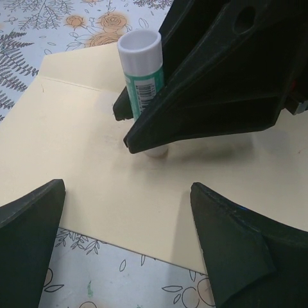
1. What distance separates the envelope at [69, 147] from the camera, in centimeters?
16.6 centimeters
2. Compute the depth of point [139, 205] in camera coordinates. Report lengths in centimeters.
14.9 centimeters
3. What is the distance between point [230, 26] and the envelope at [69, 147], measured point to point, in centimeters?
11.8 centimeters
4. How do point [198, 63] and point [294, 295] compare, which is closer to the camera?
point [294, 295]
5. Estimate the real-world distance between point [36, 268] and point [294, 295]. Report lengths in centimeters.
9.4 centimeters
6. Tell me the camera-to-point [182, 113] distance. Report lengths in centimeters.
13.0 centimeters
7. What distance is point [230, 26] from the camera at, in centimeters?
10.0 centimeters
